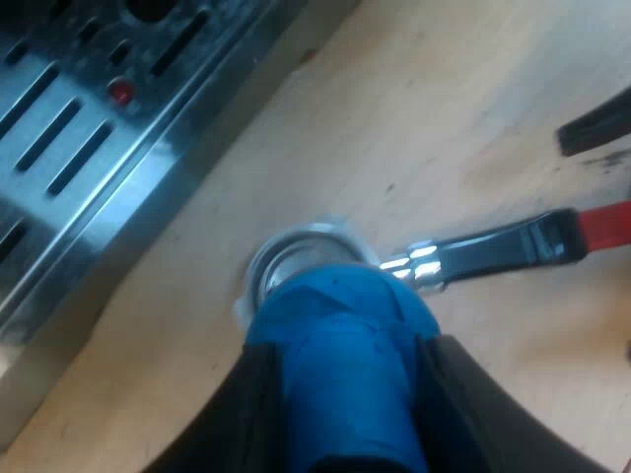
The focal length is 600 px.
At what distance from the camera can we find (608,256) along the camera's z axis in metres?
0.312

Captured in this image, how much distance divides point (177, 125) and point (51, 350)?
103 mm

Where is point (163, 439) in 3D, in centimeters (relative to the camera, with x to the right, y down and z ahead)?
(-7.3, 8.5, 27.3)

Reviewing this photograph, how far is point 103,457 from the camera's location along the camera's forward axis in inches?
10.58

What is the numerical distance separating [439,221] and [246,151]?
10.4 centimetres

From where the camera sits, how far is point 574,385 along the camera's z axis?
298mm

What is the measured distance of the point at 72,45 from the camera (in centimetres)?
24.2

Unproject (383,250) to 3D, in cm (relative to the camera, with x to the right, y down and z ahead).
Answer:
(3.0, 0.0, 29.9)

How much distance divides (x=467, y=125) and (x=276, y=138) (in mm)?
101

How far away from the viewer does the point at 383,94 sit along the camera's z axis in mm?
314

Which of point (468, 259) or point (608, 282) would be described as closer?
point (468, 259)

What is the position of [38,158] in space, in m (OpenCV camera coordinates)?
(-0.110, -0.036, 0.233)

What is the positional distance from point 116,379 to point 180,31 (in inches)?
6.15

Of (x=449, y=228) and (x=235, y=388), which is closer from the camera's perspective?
(x=235, y=388)

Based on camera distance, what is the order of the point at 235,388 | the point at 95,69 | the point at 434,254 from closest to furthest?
the point at 235,388
the point at 95,69
the point at 434,254

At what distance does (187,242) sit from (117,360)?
0.206 ft

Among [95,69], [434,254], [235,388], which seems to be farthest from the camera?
[434,254]

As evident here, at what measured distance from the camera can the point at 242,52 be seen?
0.251m

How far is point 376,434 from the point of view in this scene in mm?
91

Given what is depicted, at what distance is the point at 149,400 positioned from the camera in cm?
27.5

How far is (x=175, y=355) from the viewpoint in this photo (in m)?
0.280

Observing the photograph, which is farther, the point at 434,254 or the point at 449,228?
the point at 449,228
